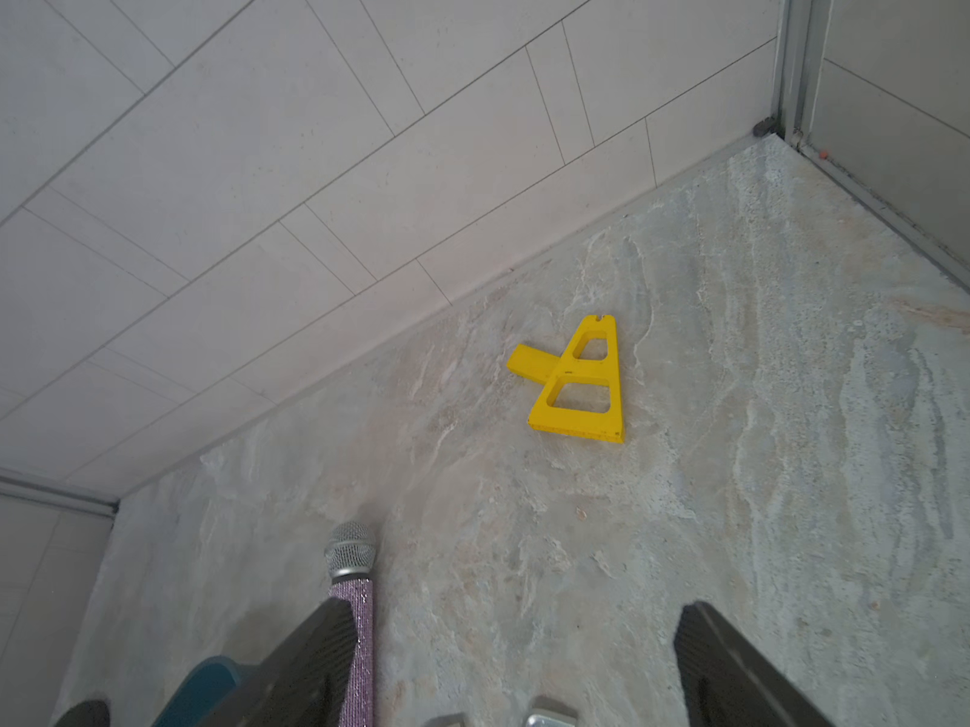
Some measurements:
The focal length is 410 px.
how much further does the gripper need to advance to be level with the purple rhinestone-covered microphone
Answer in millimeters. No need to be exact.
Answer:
234 mm
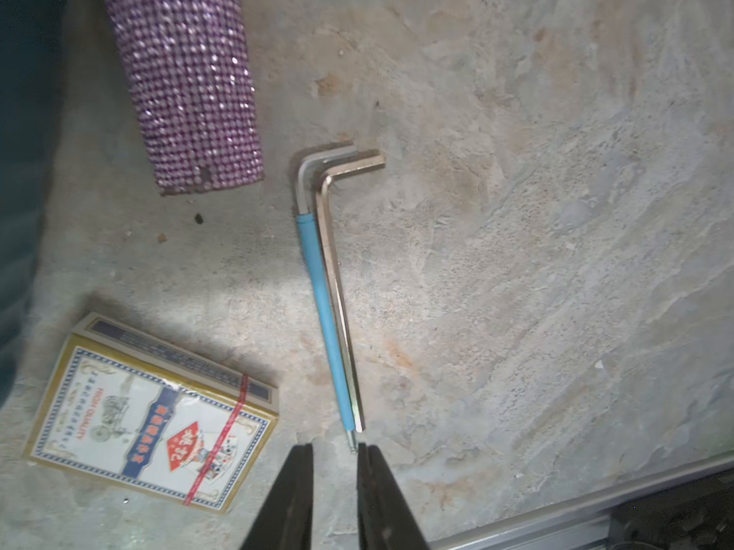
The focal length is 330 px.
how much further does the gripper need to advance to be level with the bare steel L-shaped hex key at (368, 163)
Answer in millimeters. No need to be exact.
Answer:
78 mm
